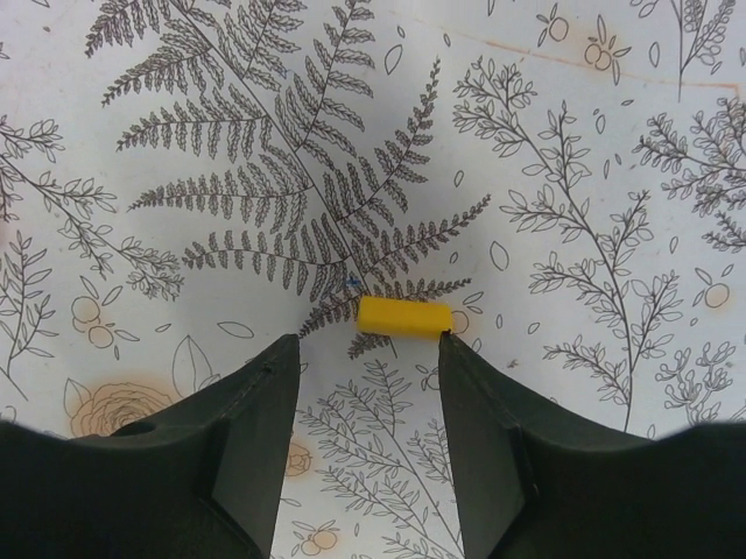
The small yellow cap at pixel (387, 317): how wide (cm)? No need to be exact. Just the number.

1

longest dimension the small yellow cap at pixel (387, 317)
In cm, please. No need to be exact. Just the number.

3

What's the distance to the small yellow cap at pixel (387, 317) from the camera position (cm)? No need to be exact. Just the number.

15

